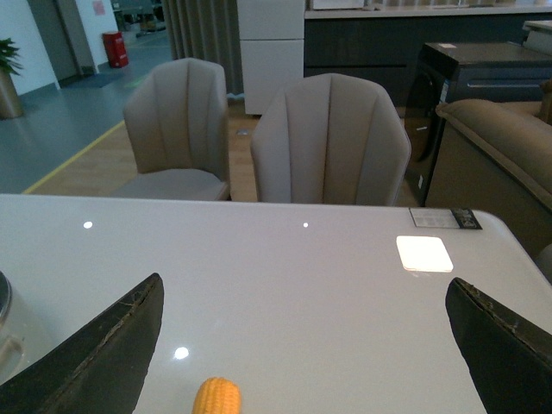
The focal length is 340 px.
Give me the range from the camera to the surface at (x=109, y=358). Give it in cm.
It's about 7.2 centimetres away.
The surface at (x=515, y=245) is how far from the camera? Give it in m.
It's 0.670 metres away.
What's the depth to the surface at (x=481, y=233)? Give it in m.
I'd say 0.702 metres.
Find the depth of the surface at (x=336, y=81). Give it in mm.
Roughly 1012 millimetres from the viewpoint.
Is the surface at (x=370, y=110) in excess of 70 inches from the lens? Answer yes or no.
no
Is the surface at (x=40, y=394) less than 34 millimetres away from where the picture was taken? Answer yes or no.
no
